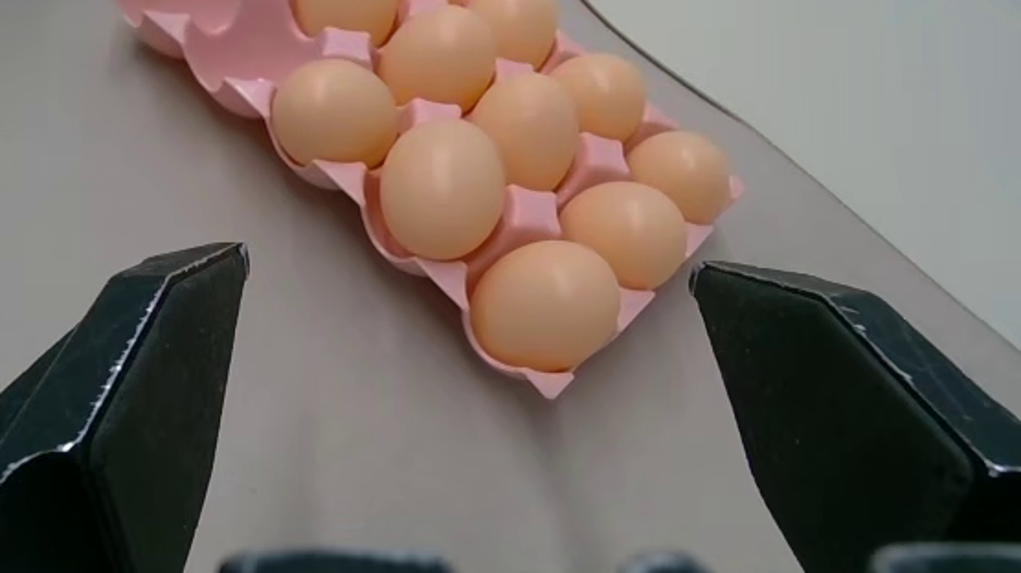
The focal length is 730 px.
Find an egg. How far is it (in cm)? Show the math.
Pixel: (443, 186)
Endpoints: (442, 120), (442, 259)
Apparent size = 259 - 120 = 139 px
Physical size ≈ 4.4 cm
Distance from the camera = focal length × physical size / apparent size = 730 × 4.4 / 139 = 23.1 cm
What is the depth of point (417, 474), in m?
0.21
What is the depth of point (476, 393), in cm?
22.9
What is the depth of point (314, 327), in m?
0.23
